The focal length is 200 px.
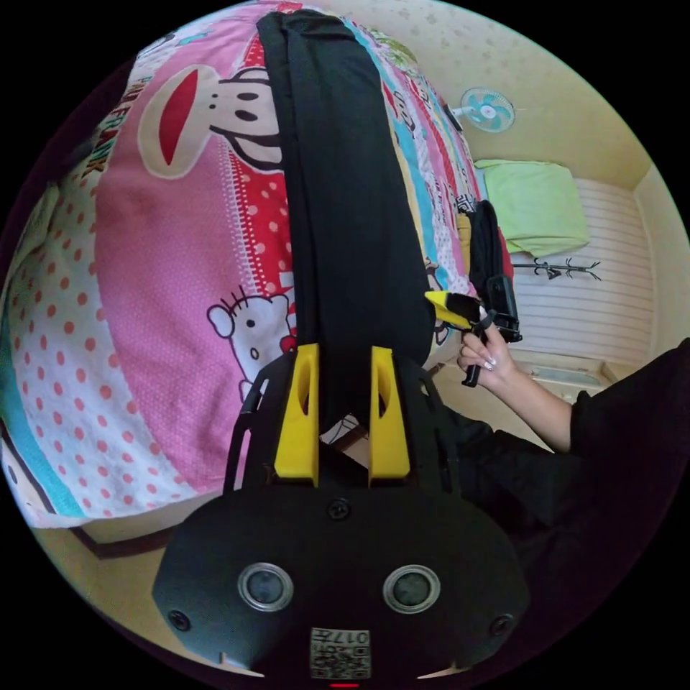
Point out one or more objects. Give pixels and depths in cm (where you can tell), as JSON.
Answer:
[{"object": "black pants", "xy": [345, 215], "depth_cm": 14.4}, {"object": "bed", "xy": [158, 287]}]

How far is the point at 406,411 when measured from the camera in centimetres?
8.1

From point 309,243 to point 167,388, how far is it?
0.408ft

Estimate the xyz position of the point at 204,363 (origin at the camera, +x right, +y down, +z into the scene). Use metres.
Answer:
(-0.076, 0.006, 0.092)

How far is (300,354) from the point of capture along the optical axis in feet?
0.362

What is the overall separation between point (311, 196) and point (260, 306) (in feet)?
0.299

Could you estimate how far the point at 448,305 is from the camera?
0.229 metres

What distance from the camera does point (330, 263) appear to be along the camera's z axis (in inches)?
5.61

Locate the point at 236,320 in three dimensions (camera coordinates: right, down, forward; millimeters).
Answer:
(-62, -17, 102)

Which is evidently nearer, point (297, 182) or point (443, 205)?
point (297, 182)

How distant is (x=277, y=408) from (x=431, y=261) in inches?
12.16

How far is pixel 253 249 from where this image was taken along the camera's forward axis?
4.05 inches

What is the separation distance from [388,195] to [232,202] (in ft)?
0.557

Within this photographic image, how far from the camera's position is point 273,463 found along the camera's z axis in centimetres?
6.2

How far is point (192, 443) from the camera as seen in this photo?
3.47 inches

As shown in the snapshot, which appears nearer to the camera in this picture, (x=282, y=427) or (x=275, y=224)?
(x=282, y=427)

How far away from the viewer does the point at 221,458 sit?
104 millimetres
